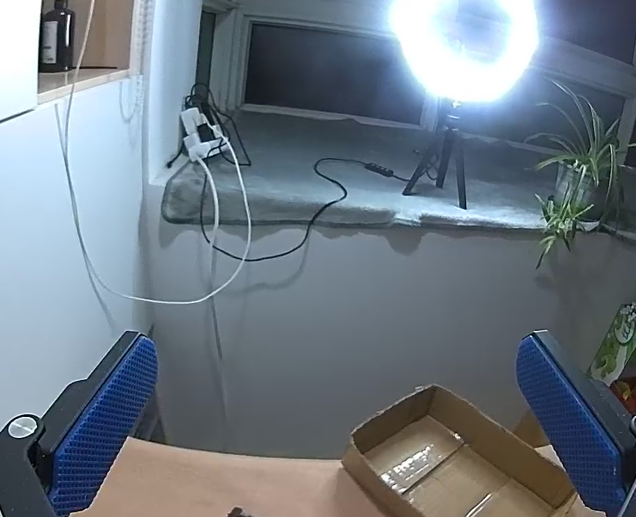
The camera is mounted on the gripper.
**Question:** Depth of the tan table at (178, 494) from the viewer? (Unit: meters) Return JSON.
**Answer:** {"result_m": 0.431}

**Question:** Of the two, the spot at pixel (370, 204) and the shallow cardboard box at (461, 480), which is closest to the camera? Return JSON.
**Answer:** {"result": "shallow cardboard box at (461, 480)"}

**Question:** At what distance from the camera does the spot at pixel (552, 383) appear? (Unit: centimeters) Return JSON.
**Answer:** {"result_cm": 9.0}

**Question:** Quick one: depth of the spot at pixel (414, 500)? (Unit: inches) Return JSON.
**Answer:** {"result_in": 17.7}

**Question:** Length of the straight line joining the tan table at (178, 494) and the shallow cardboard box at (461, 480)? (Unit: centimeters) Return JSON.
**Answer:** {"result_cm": 34.5}

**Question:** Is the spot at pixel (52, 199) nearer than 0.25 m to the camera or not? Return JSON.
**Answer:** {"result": false}

